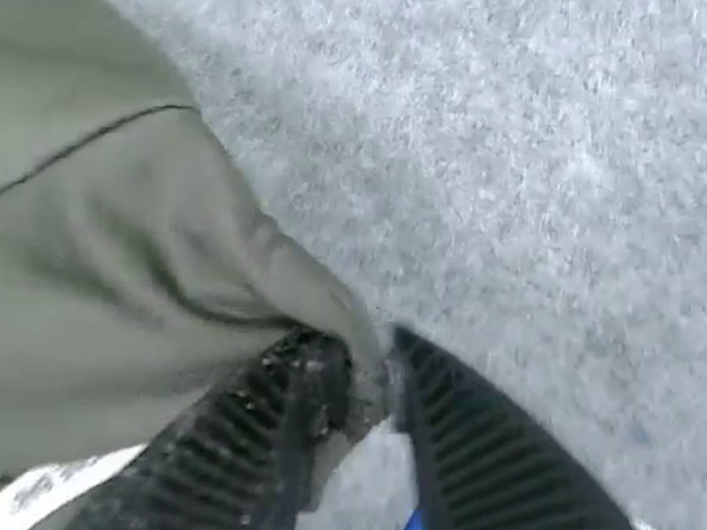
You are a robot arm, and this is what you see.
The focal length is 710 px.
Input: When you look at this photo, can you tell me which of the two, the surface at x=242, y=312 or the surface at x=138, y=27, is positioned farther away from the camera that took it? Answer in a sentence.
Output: My answer is the surface at x=138, y=27.
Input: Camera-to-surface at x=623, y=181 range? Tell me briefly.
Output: Looks like 21.9 cm.
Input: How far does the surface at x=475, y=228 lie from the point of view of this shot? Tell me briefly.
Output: 21.0 cm from the camera.
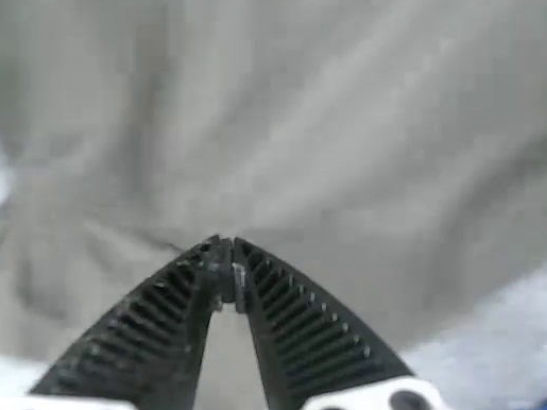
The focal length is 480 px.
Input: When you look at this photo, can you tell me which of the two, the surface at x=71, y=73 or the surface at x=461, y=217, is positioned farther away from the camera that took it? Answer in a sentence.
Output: My answer is the surface at x=461, y=217.
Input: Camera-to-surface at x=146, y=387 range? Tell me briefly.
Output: Looks like 8.4 cm.
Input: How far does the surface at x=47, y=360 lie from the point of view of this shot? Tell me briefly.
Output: 18.1 cm from the camera.
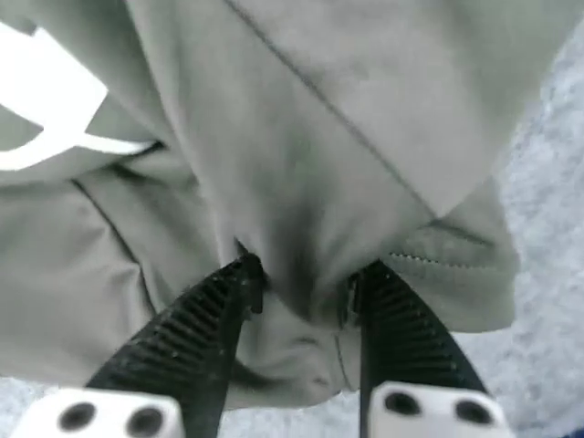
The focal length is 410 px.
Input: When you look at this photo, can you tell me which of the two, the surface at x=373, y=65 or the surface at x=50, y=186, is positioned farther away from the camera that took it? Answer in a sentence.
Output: My answer is the surface at x=50, y=186.
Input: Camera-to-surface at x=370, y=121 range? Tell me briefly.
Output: Looks like 11.4 cm.
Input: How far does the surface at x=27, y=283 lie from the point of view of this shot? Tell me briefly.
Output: 14.0 cm from the camera.
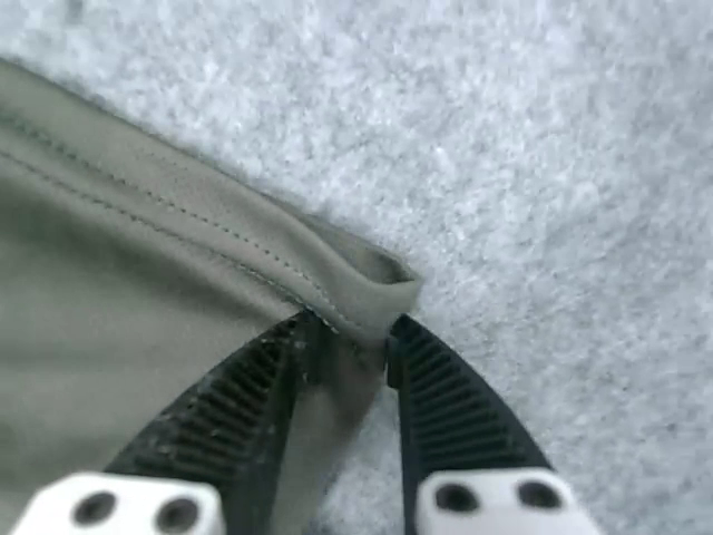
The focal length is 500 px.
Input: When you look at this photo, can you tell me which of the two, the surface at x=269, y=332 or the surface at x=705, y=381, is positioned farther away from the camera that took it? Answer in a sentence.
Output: My answer is the surface at x=705, y=381.
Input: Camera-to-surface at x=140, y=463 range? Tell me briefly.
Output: Looks like 8.3 cm.
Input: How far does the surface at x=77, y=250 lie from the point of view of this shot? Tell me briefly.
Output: 13.5 cm from the camera.
